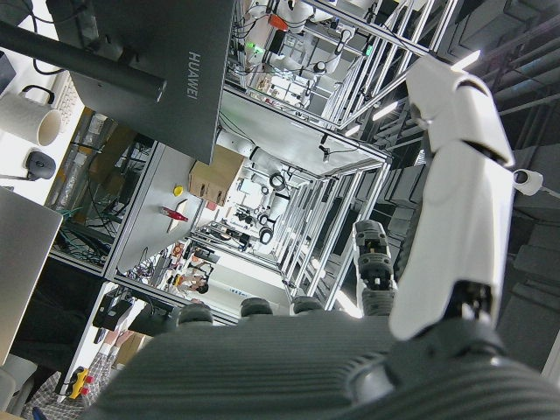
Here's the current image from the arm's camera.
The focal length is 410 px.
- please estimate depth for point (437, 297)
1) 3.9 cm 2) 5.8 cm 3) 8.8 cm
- 3)
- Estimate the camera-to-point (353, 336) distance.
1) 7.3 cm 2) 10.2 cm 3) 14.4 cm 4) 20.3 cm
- 2)
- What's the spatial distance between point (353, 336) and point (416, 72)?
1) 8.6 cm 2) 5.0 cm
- 1)
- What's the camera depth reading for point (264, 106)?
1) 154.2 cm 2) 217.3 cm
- 2)
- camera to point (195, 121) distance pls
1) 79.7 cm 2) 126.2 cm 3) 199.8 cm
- 1)
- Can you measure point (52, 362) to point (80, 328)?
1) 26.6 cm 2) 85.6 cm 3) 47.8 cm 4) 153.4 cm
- 1)
